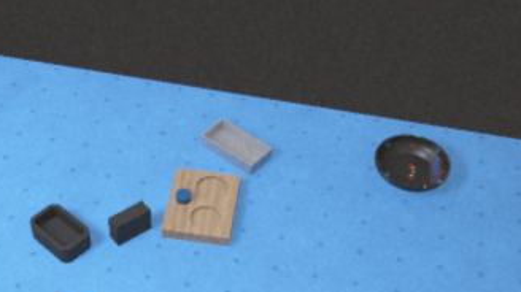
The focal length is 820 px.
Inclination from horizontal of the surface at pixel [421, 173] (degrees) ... 0
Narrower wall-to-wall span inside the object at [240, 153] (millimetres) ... 40
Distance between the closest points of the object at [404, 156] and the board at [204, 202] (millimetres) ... 178
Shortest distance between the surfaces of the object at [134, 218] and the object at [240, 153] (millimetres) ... 148
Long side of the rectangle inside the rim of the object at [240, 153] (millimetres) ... 84
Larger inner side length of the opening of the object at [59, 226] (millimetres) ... 61
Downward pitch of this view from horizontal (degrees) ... 45
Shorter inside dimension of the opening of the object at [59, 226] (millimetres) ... 35
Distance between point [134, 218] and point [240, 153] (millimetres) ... 201
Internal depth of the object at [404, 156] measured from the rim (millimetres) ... 19
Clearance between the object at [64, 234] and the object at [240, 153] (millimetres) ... 216
